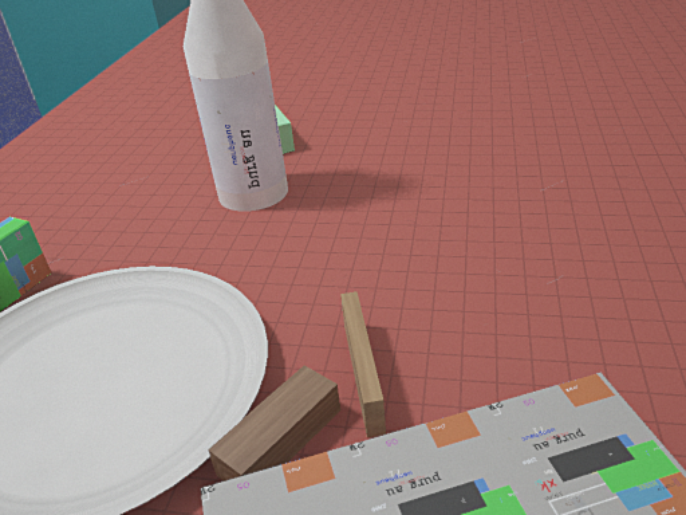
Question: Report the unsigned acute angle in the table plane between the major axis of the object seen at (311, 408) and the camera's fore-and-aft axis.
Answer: 44 degrees.

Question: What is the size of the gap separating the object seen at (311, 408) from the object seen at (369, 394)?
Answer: 0.010 m.

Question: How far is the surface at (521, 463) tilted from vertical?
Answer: 90 degrees.

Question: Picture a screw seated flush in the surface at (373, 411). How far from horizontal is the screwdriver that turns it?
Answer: 0 degrees.

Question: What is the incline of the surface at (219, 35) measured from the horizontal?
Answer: 67 degrees.

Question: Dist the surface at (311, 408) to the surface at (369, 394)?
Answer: 0.028 m.

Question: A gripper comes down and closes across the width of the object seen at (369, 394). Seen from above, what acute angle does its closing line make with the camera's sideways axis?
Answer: 4 degrees.

